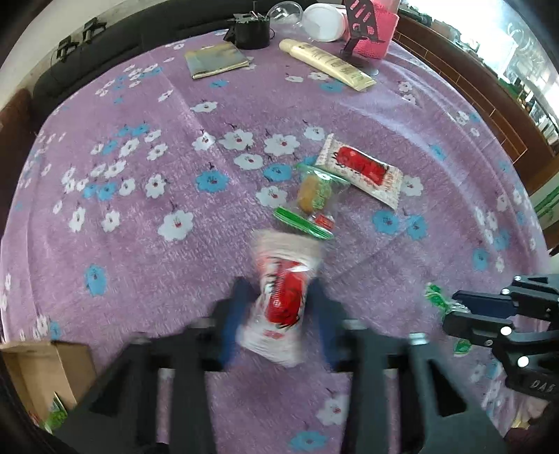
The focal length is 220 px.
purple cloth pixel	(157, 244)
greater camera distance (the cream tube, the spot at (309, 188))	the cream tube
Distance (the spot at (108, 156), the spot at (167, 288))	6 in
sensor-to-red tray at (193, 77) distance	not in this picture
